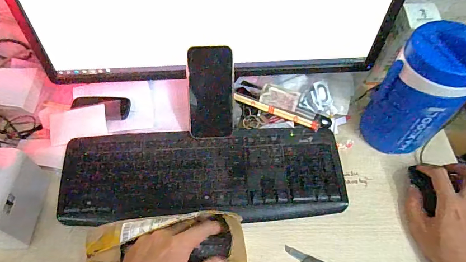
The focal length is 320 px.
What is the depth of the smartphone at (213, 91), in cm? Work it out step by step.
Edges: (209, 46), (212, 137)
Real span across the view ~ 14.7 cm
Span in pixels = sqrt((212 - 209)**2 + (137 - 46)**2) = 91 px
Distance = focal length * real span / span in pixels = 320 * 14.7 / 91 = 51.7 cm
